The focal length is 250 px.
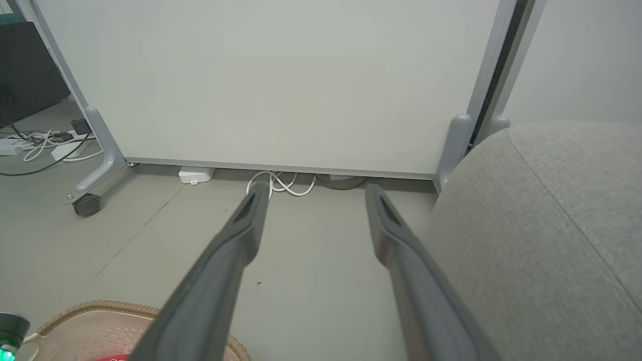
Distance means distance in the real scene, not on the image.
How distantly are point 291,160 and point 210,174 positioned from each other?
29.2 centimetres

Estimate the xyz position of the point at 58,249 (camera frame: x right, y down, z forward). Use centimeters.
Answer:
(-63.9, 17.4, 57.3)

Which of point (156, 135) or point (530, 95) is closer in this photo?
point (530, 95)

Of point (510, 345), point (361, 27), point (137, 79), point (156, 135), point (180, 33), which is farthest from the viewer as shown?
point (156, 135)

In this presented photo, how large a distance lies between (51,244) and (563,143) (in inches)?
39.15

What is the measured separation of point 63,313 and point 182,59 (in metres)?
0.509

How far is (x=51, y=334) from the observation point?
0.283 m

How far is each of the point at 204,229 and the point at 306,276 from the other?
29.2cm

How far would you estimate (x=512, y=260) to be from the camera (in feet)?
0.593

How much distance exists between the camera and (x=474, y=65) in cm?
46.8

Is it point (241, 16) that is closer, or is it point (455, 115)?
point (241, 16)

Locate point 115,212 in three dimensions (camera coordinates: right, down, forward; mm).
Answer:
(-566, 95, 671)

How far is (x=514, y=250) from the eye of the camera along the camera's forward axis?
18.2cm

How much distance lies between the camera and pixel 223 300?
65mm

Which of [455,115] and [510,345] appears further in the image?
[455,115]

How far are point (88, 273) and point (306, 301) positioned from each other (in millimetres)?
491

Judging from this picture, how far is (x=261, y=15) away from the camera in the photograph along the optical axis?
471 millimetres

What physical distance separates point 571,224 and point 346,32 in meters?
0.455

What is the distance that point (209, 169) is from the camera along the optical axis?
0.776 meters

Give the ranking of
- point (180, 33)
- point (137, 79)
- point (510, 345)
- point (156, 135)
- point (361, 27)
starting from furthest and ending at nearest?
point (156, 135) → point (137, 79) → point (180, 33) → point (361, 27) → point (510, 345)

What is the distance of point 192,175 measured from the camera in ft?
2.484

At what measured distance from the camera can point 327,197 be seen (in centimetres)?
69.7

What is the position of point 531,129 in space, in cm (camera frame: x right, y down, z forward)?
(23.4, -5.5, 26.1)
